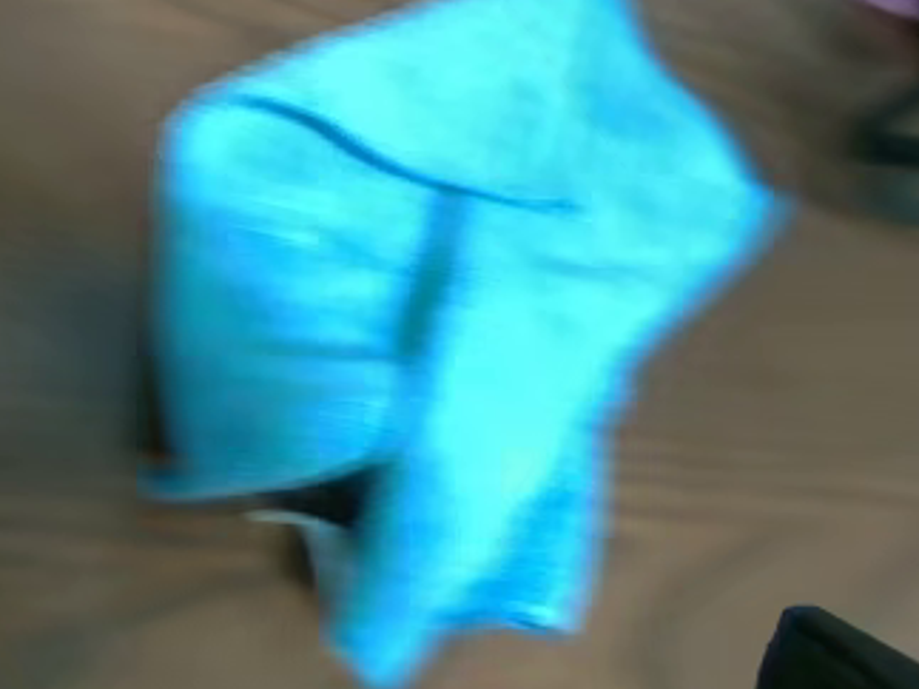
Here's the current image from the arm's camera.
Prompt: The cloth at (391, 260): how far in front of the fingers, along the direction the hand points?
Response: 21.8 cm.

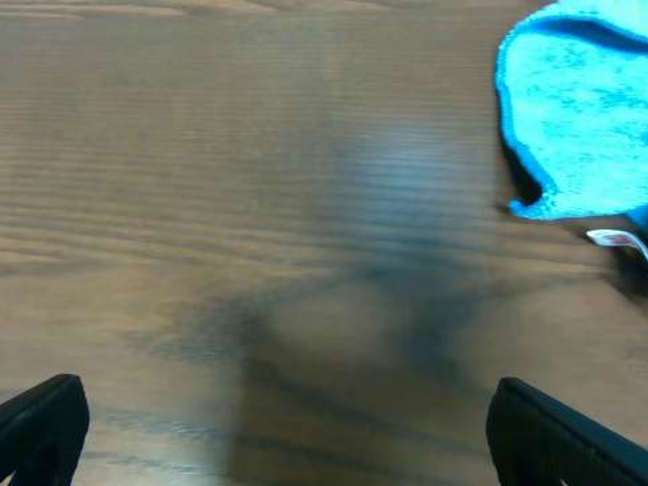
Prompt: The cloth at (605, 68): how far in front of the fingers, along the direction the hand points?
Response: 18.8 cm.

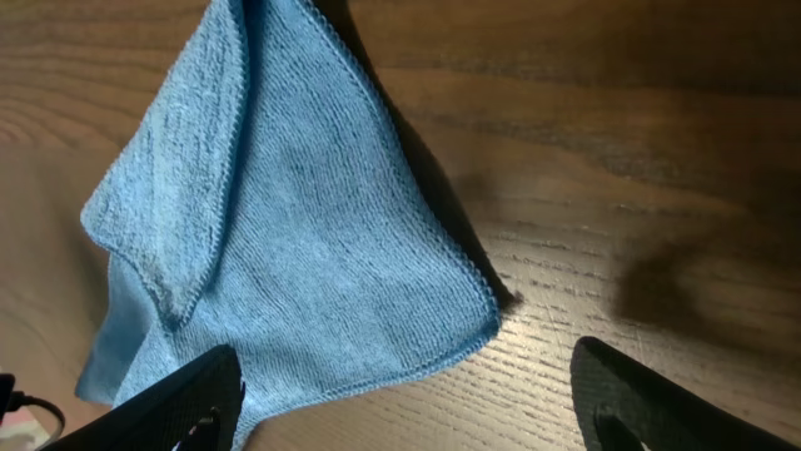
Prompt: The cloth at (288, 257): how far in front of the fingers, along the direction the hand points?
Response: 7.0 cm.

